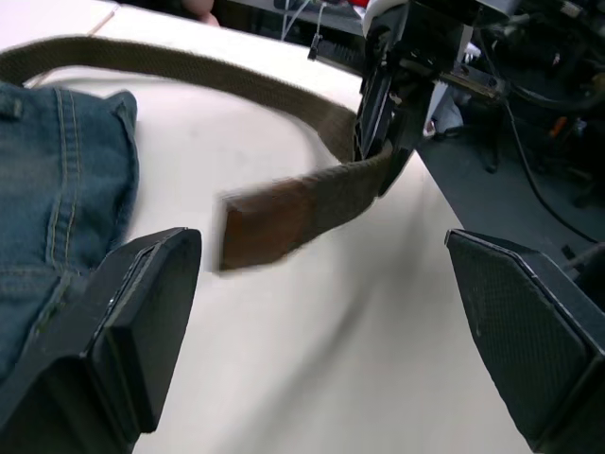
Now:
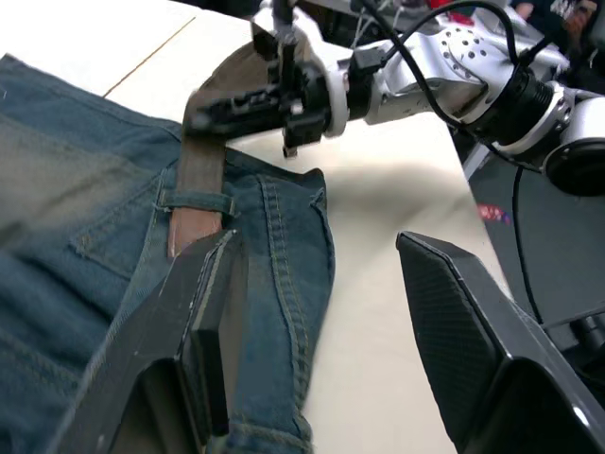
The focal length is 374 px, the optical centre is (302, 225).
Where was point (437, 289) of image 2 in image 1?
on the gripper
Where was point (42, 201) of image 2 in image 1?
out of view
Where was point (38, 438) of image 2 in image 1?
out of view
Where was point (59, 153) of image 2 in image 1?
out of view
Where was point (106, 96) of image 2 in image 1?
hidden
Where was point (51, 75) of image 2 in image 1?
out of view
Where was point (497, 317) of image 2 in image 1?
on the gripper
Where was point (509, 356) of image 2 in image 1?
on the gripper
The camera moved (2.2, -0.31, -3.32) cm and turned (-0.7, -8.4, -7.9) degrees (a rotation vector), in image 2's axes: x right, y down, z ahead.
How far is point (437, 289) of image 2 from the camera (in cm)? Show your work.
Match in image 1: it moves with the camera, so can't triangulate
Depth by eye: about 7.5 cm
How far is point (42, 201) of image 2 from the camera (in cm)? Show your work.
Match in image 1: out of view, so can't triangulate
Depth by eye: about 25.1 cm
